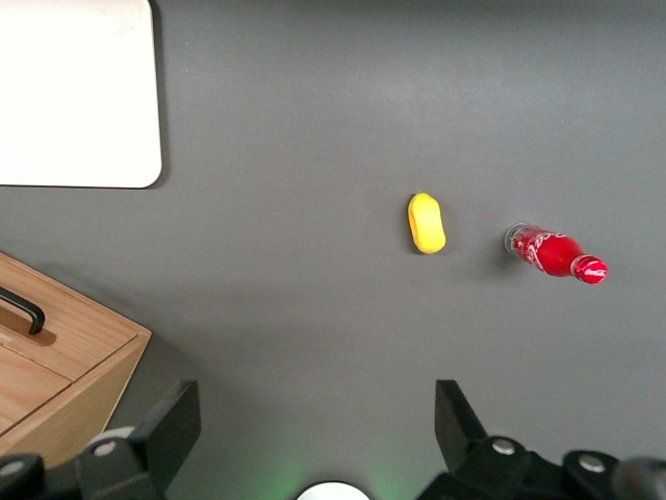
Q: Find which of the coke bottle @ 555,254 and the tray @ 78,94 lies farther from the camera.
A: The tray.
Q: Kindly provide the distance between the coke bottle @ 555,254 and the tray @ 78,94. A rough figure will do.
A: 0.66 meters.
Q: Next: the point at 203,272 or the point at 553,481, which is closer to the camera?
A: The point at 553,481.
Q: Which of the point at 39,429 and the point at 338,136 is the camera farther from?
A: The point at 338,136.
Q: Quick one: depth of the point at 439,83? A rough figure will do.
A: 0.55 meters.
Q: At what distance from the camera does the point at 300,72 appear? A rough figure will do.
A: 0.55 meters.
